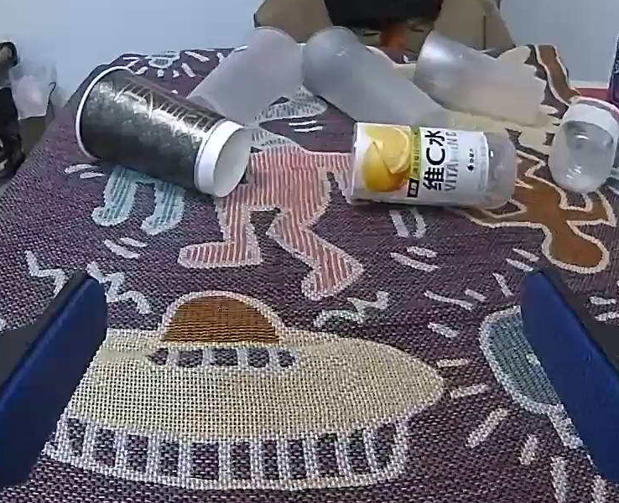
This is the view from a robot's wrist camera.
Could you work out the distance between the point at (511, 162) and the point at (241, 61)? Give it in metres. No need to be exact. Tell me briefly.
Close to 0.30 m.
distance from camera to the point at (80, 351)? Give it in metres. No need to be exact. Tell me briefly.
The camera is 0.10 m from the point at (80, 351).
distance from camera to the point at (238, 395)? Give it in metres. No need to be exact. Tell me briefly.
About 0.26 m from the camera.
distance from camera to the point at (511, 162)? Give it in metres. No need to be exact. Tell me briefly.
Depth: 0.39 m.
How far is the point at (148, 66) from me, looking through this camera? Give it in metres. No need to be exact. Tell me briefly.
Roughly 0.58 m from the viewpoint.
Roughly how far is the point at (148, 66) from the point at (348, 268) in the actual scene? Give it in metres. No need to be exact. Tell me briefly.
Roughly 0.40 m in a straight line.
